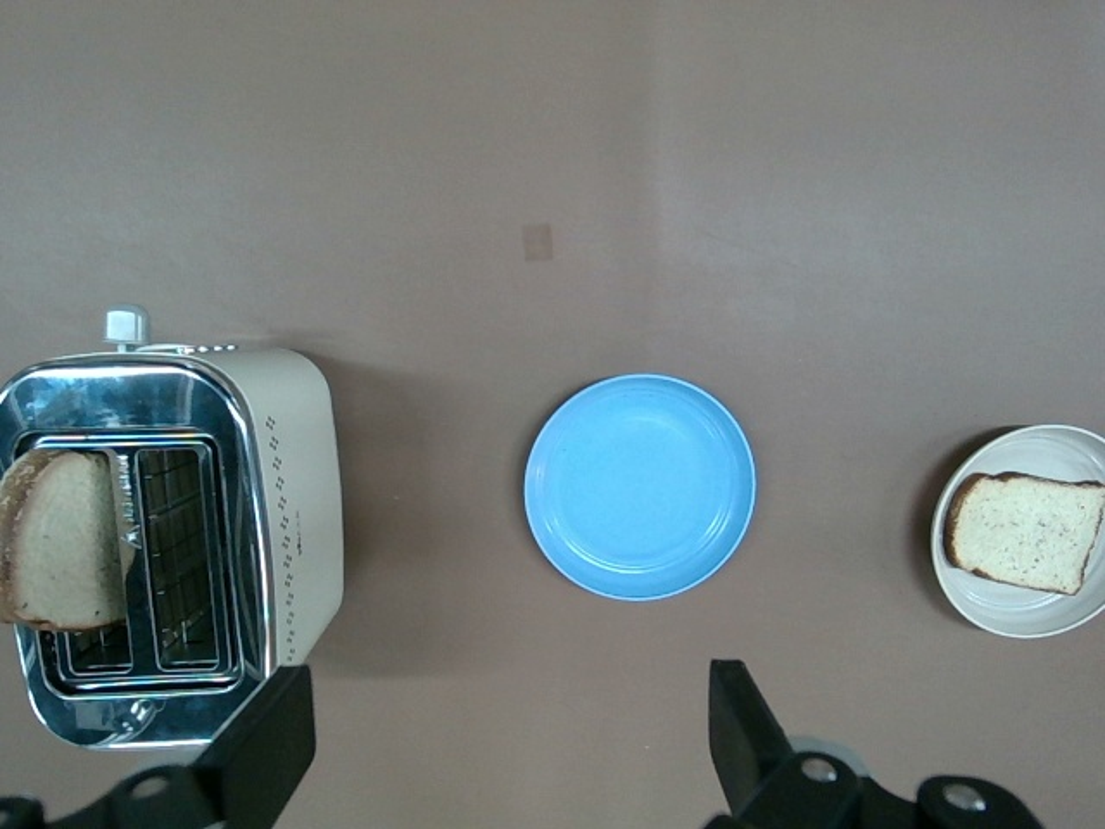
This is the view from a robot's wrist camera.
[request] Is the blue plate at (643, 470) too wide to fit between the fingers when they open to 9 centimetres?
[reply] Yes.
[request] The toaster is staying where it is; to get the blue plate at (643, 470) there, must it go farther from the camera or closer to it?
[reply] Closer.
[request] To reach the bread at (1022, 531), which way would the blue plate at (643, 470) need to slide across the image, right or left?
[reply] Right.
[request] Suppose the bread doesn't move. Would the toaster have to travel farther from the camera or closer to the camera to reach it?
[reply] Farther.
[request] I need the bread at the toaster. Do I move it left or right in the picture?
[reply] Left.
